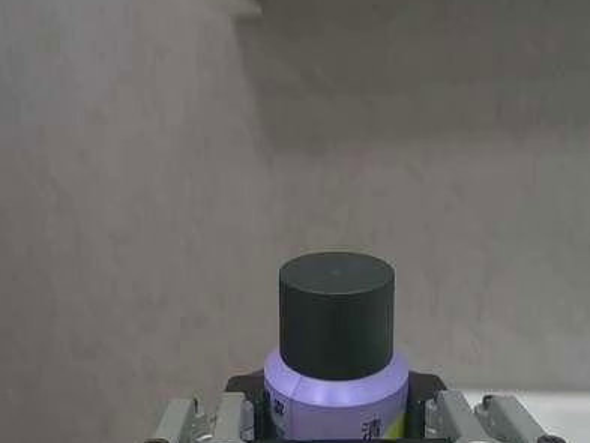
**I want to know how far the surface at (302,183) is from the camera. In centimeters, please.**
Looks like 55.5 cm.

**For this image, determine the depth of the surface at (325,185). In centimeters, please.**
Its depth is about 55.1 cm.

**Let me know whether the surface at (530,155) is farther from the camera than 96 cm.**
nope

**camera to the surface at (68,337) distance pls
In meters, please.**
The surface at (68,337) sits about 0.647 m away.

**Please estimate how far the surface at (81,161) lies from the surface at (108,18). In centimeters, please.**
They're about 14.0 cm apart.

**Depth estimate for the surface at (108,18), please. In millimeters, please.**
The camera is 566 mm from the surface at (108,18).

